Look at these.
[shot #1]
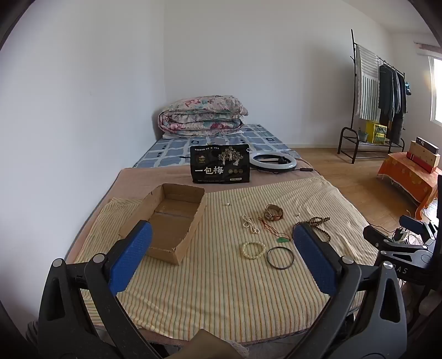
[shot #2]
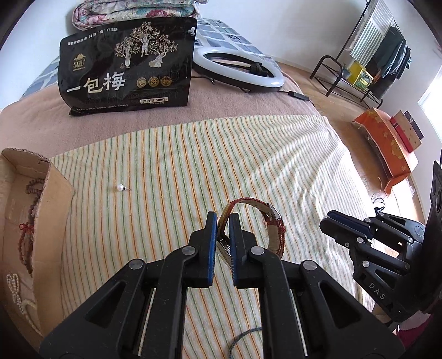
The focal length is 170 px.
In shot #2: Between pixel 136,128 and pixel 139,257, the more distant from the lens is pixel 136,128.
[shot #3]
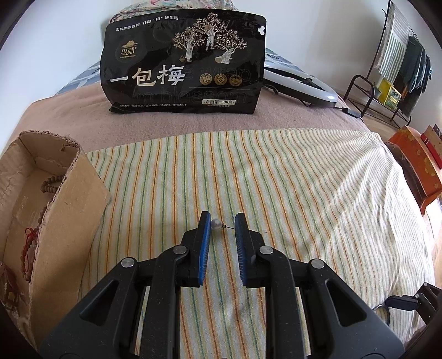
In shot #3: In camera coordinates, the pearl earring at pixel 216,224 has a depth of 13 centimetres.
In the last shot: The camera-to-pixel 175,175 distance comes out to 16 centimetres.
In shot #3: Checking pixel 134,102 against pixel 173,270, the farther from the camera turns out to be pixel 134,102.
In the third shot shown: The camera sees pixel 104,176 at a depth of 15 centimetres.
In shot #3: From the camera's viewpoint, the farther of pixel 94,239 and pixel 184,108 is pixel 184,108.
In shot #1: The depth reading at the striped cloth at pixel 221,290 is 30 centimetres.
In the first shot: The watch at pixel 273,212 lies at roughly 51 centimetres from the camera.
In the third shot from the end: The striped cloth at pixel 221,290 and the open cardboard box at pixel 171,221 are 26 centimetres apart.
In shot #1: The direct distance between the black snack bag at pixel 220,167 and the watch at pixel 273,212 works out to 28 centimetres.
